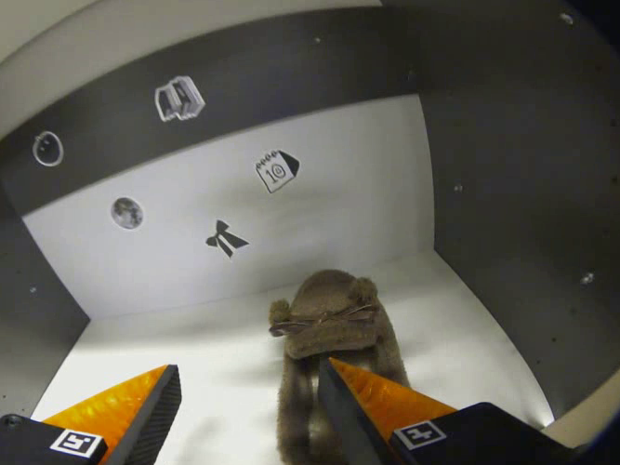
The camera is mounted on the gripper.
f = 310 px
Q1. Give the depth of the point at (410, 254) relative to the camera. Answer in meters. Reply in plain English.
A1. Roughly 0.367 meters from the viewpoint.

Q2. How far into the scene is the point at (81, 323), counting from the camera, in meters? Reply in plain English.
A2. About 0.323 meters from the camera.

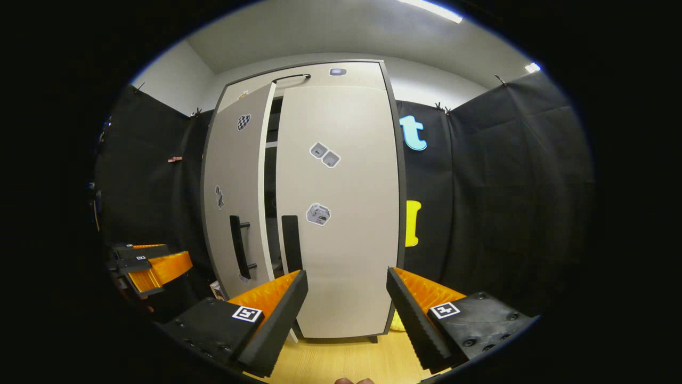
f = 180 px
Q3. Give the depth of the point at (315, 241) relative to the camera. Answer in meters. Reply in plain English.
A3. Roughly 0.340 meters from the viewpoint.

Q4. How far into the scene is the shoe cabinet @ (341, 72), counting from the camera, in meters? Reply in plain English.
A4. About 0.360 meters from the camera.

